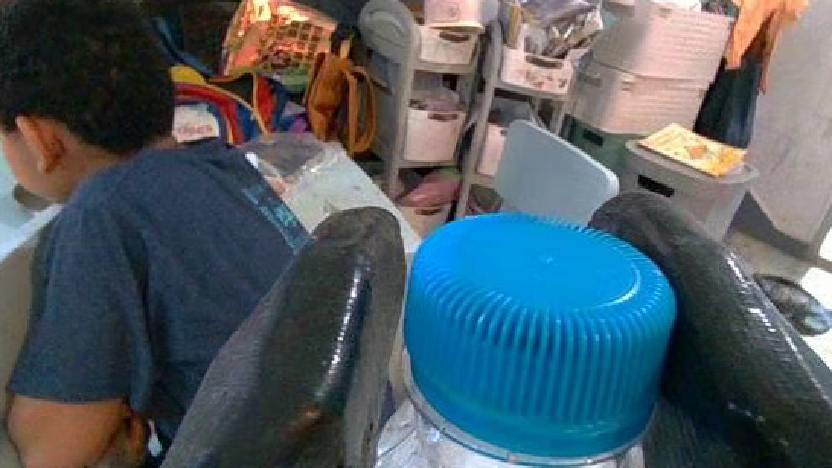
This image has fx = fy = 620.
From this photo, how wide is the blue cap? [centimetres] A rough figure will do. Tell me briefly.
Looks like 3 cm.
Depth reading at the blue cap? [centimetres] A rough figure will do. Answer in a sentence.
It's roughly 7 cm from the lens.
